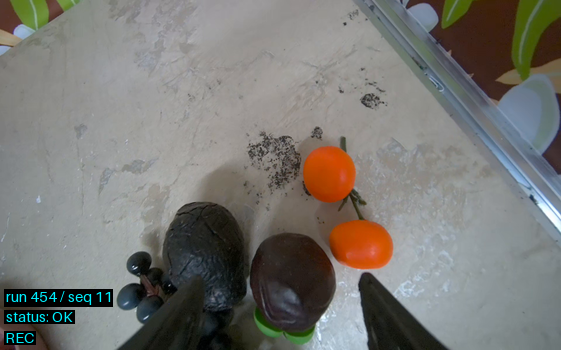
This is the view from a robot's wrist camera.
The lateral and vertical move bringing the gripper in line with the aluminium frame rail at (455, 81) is 18.2 cm right and 7.8 cm up.
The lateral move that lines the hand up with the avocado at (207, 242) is 5.0 cm left.
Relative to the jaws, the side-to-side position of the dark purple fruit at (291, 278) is 0.7 cm right.
